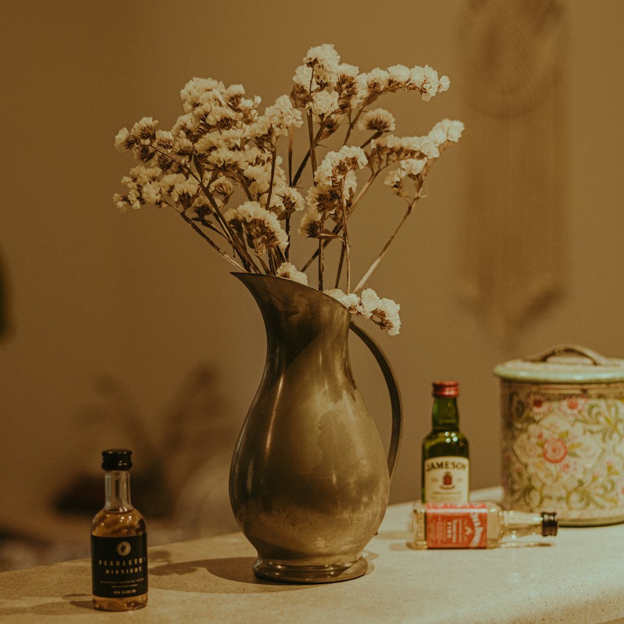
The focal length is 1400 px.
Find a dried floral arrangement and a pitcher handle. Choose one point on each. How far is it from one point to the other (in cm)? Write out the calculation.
Dried floral arrangement: at (271, 183), depth ≈ 89.5 cm
Pitcher handle: at (390, 391), depth ≈ 97.2 cm
Offset in the image plane ≈ 15.9 cm
Depth offset = 97.2 − 89.5 = 7.7 cm
Distance = √(offset in the image plane² + depth offset²) = √(15.9² + 7.7²) = 17.7 cm
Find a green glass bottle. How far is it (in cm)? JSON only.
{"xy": [445, 450], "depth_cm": 109.8}
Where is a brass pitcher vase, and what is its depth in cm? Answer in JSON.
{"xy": [309, 442], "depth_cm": 90.0}
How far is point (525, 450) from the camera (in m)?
1.098
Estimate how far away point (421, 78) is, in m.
0.906
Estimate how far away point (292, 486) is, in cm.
89.5
